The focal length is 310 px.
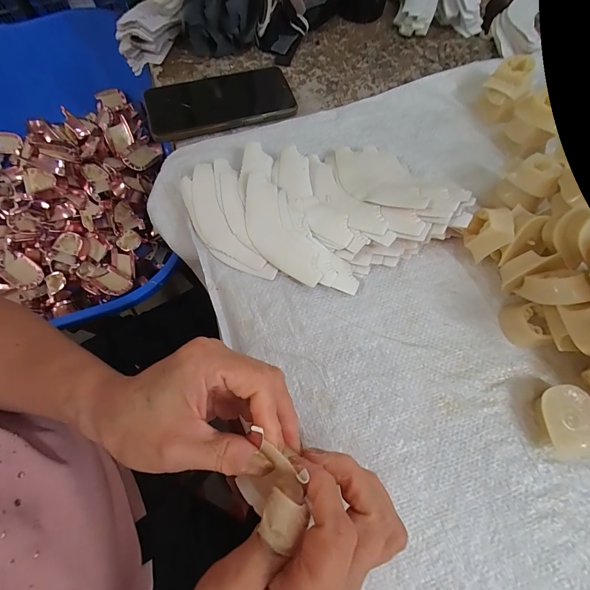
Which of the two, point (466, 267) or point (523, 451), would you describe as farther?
point (466, 267)

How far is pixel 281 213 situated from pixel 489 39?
1.323 feet

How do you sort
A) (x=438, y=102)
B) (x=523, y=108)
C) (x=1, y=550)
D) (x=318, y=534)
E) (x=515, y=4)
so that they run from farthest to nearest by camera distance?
1. (x=515, y=4)
2. (x=438, y=102)
3. (x=523, y=108)
4. (x=1, y=550)
5. (x=318, y=534)

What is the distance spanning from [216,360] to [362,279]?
0.161m

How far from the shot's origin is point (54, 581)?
18.9 cm

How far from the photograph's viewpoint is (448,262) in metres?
0.295

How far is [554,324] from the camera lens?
0.253m

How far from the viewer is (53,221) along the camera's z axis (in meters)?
0.431

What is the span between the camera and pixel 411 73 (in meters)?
0.389

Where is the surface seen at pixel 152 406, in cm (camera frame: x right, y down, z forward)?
(-7.5, 5.8, 16.4)

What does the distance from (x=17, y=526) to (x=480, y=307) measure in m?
0.355

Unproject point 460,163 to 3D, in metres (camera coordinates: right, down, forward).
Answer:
(0.175, -0.142, 0.335)

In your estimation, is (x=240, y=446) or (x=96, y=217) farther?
(x=96, y=217)

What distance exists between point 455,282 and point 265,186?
0.634 ft

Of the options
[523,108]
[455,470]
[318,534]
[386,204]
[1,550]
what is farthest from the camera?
[523,108]

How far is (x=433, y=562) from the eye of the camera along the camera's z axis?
0.219 m

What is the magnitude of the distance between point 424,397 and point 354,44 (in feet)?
1.453

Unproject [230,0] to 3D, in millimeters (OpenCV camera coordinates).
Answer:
(-73, -334, 335)

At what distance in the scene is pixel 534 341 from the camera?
264 millimetres

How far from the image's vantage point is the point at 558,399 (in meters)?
0.240

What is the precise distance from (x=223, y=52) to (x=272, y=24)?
71 mm

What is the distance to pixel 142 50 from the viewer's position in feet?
1.213

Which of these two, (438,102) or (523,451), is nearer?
(523,451)
